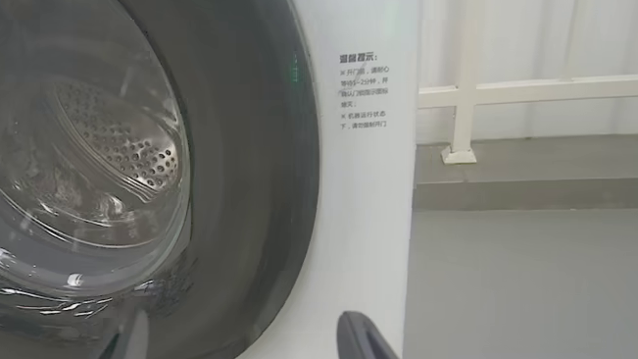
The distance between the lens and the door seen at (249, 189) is 12.7 in.
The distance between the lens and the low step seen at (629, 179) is 44.5 in.
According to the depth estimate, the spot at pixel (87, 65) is 14.4 in from the camera.
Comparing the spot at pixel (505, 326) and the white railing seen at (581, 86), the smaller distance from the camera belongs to the spot at pixel (505, 326).
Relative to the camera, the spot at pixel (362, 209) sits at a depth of 14.0 in.
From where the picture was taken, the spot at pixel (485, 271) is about 37.9 in away.
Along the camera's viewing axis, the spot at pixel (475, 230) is 43.6 in out.
